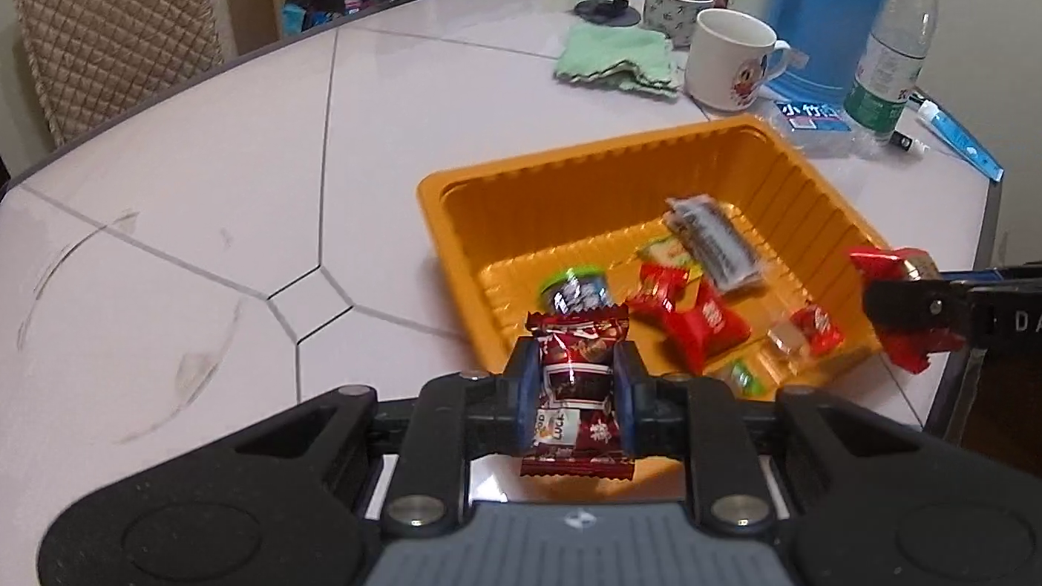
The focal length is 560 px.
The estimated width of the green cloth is 11.4cm.
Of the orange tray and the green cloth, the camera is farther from the green cloth.
